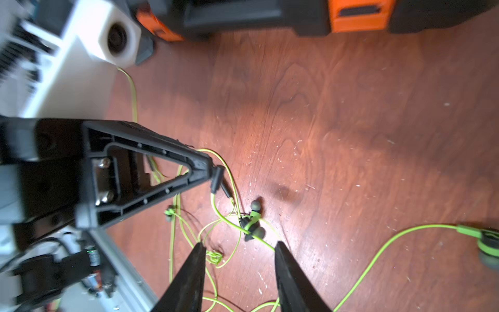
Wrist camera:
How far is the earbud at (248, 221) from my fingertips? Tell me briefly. 11.2 cm.
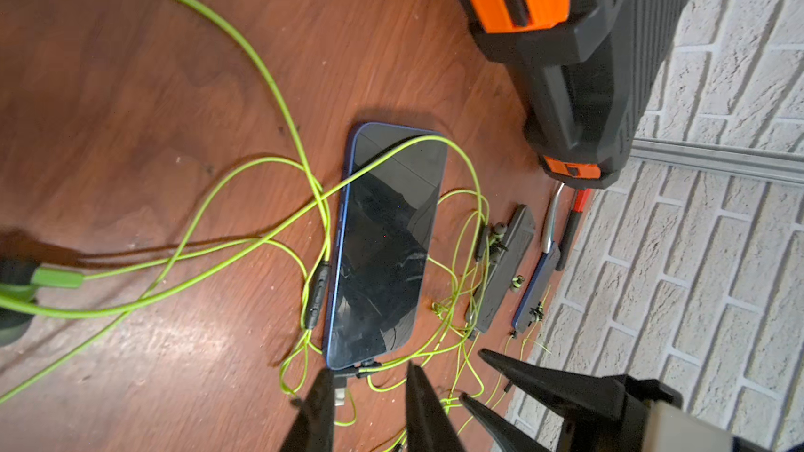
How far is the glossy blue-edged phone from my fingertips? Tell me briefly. 10.8 cm.
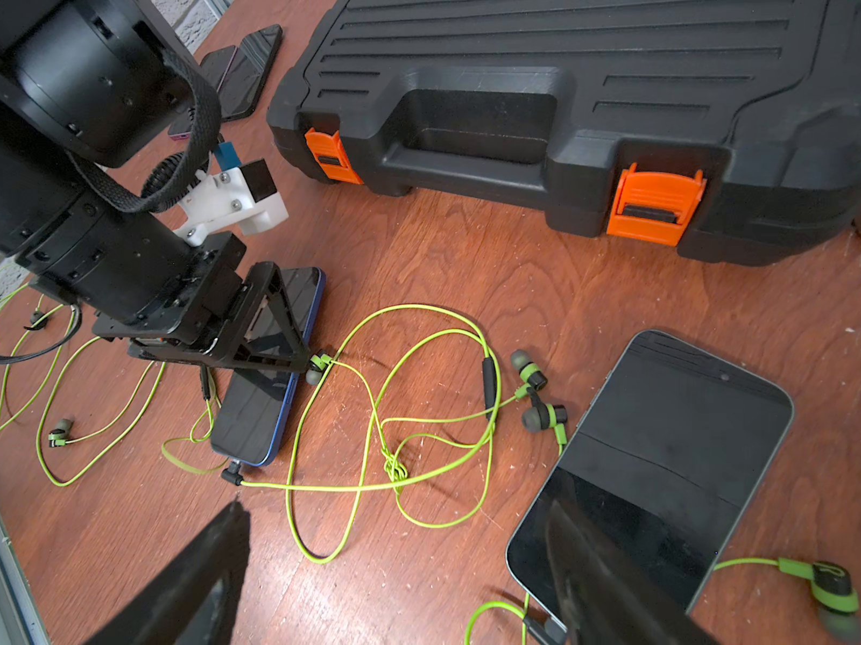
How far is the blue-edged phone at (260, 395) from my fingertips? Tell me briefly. 20.4 cm.
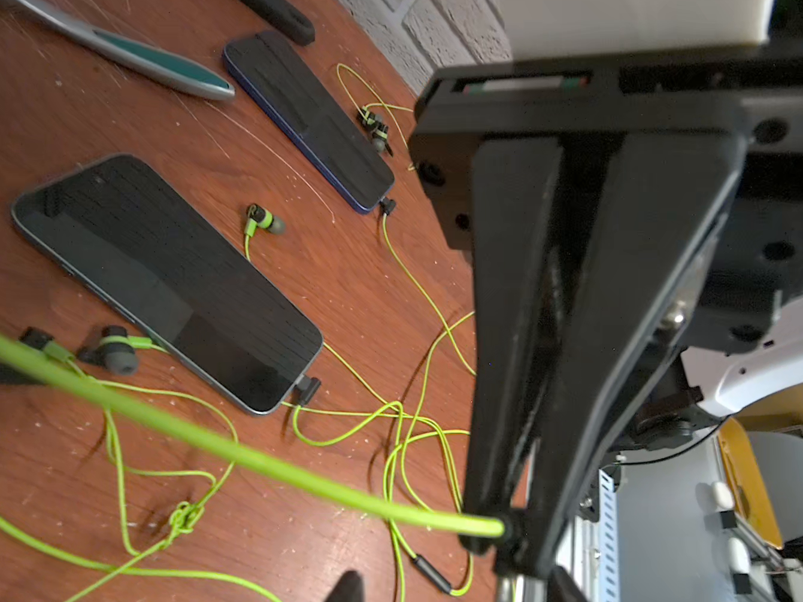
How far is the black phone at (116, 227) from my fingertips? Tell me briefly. 24.3 cm.
